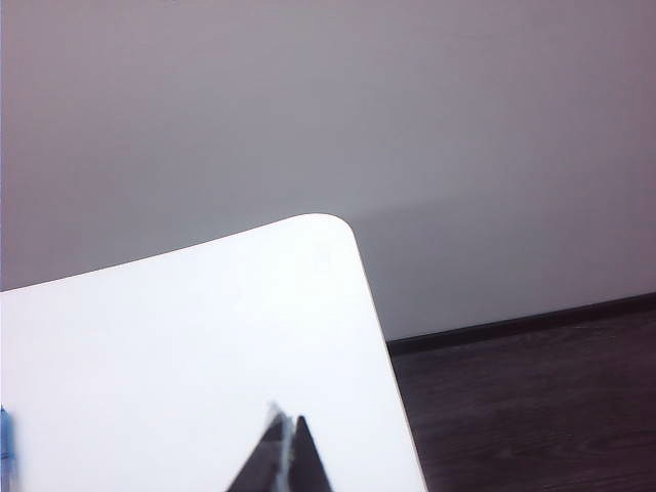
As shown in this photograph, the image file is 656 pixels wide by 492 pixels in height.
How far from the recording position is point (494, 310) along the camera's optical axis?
1120 mm

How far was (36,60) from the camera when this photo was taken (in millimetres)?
647

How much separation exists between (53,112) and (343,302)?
0.574m

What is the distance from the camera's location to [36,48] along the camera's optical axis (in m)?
0.637

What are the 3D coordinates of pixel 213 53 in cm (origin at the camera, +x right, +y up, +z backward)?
(-17.4, 27.6, -67.6)

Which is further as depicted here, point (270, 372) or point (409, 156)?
point (409, 156)

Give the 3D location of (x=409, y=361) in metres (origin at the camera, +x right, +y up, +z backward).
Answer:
(0.201, -0.310, -1.239)

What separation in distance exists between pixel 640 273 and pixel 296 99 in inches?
36.04

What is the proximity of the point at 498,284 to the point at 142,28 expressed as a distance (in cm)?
85.9

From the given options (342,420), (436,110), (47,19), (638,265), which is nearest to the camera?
(342,420)

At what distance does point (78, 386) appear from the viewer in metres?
0.367

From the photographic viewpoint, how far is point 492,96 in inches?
30.94

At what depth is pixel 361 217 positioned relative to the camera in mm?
898

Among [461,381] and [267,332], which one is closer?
[267,332]

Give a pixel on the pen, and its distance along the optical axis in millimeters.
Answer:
(5, 451), 327 millimeters

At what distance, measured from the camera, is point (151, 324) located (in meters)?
0.410

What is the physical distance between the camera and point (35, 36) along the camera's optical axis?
628mm

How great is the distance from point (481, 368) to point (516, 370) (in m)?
0.084
